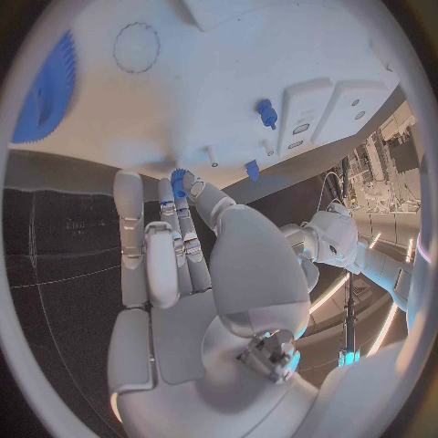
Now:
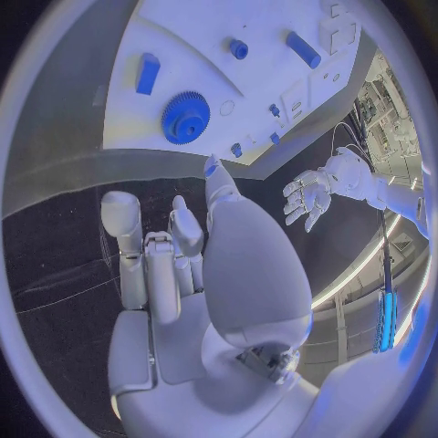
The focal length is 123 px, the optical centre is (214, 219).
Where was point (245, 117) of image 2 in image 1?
[199, 101]
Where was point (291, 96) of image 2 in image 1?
[304, 102]
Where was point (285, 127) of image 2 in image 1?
[270, 157]
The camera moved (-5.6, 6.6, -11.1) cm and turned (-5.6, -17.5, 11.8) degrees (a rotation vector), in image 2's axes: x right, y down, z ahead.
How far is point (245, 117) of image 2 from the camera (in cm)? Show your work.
In image 1: (199, 101)
Lens distortion: too large to triangulate
Depth ≈ 17.7 cm
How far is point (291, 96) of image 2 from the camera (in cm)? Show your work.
In image 1: (304, 102)
Lens distortion: too large to triangulate
Depth ≈ 15.1 cm
